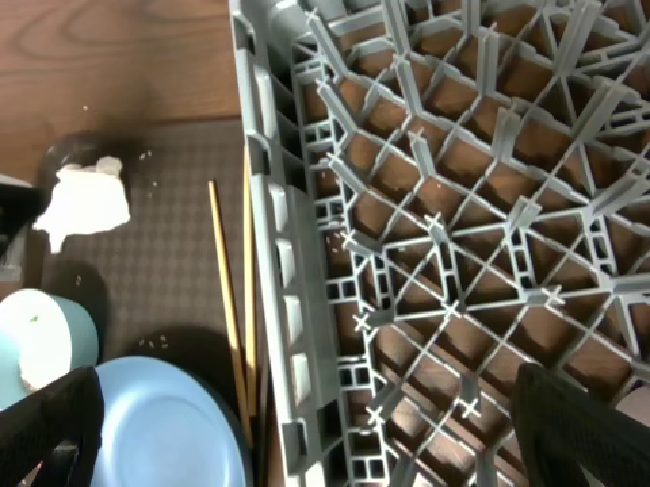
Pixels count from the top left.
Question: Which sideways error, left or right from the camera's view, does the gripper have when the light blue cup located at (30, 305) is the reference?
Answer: Right.

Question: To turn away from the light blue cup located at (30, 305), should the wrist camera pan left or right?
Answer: Right.

